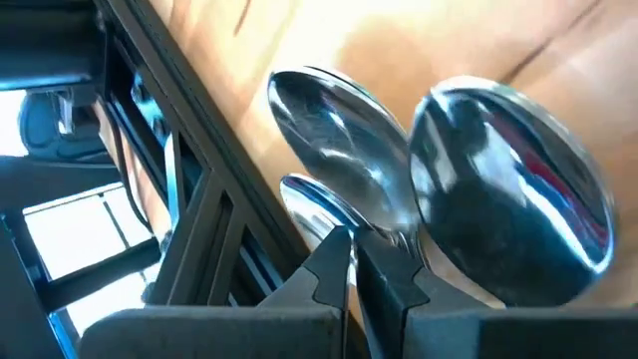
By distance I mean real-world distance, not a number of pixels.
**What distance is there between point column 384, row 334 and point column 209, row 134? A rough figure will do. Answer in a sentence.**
Point column 384, row 334 and point column 209, row 134 sit about 12 cm from each other.

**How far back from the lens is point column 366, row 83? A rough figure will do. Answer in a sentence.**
The estimated depth of point column 366, row 83 from the camera is 10 cm.

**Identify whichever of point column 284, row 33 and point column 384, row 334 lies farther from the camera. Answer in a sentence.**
From the camera's viewpoint, the farther of point column 284, row 33 and point column 384, row 334 is point column 284, row 33.

